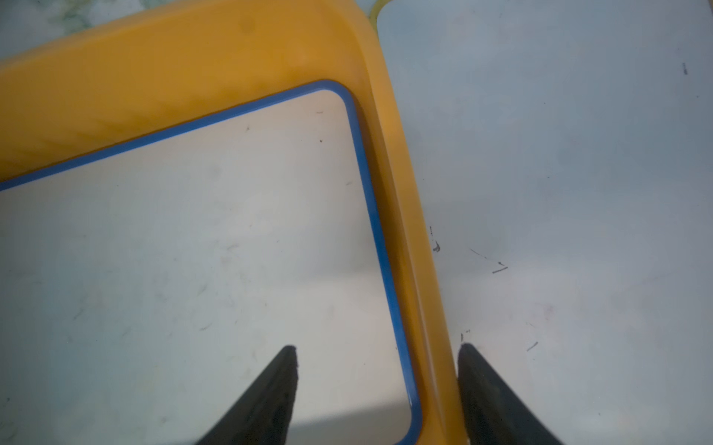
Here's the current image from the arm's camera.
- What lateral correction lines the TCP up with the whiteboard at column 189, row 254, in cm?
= 12.3 to the left
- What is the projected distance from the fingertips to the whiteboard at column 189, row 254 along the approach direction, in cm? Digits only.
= 7.8
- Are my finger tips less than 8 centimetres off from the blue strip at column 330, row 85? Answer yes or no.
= no
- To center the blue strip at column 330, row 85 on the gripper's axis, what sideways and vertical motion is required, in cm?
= 2.7 to the left / 8.8 up
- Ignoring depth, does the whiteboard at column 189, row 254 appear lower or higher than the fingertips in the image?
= higher
